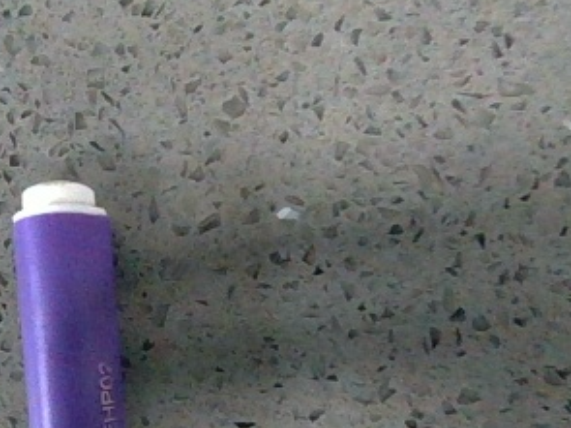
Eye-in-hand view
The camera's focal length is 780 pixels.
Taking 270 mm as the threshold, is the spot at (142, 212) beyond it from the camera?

No.

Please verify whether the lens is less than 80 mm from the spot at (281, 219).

No.

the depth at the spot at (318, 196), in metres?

0.13 m.

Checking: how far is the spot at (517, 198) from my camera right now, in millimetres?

129 mm.

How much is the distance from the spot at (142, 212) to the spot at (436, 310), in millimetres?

50 mm.

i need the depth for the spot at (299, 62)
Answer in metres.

0.13 m.

